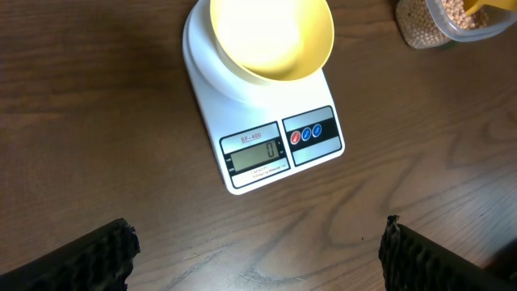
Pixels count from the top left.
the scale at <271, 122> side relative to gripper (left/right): right
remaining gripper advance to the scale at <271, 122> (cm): 19.7
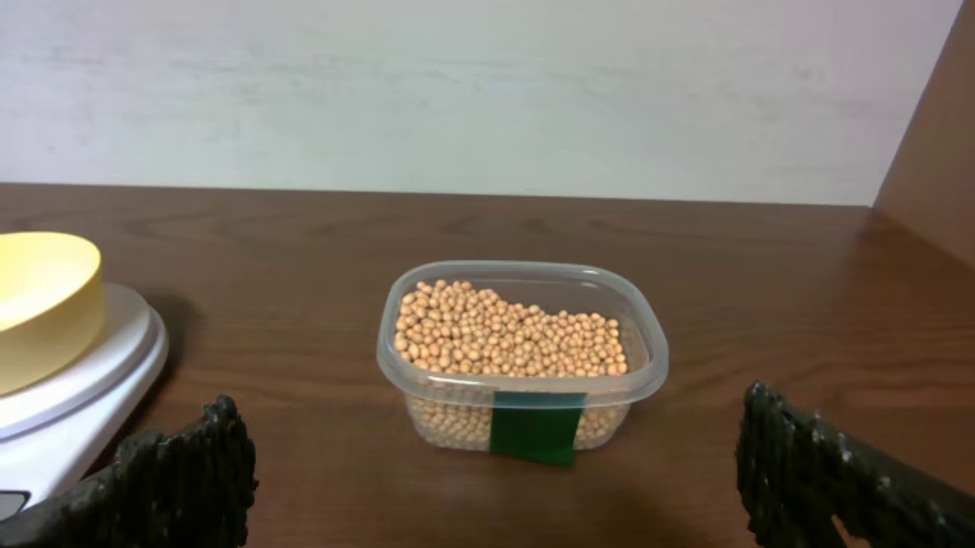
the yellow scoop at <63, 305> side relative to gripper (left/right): left
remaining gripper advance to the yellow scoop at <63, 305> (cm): 15.8
